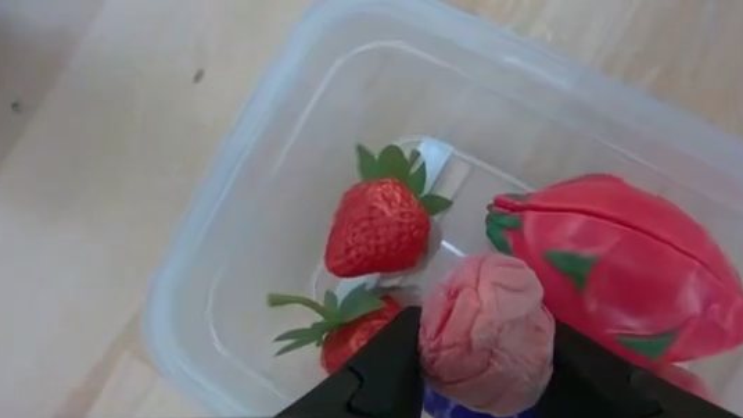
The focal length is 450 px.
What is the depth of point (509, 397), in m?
0.08
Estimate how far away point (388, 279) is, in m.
0.15
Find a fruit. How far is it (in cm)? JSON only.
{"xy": [634, 270], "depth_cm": 10.8}
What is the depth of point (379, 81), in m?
0.17
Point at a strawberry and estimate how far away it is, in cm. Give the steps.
Position in the image: (377, 238)
Edge pixels: (342, 201), (428, 231)
Span in pixels = sqrt((428 - 342)**2 + (231 - 201)**2) = 91 px
Physical span ~ 2.9 cm
Depth = focal length * physical span / span in pixels = 450 * 2.9 / 91 = 14.3 cm
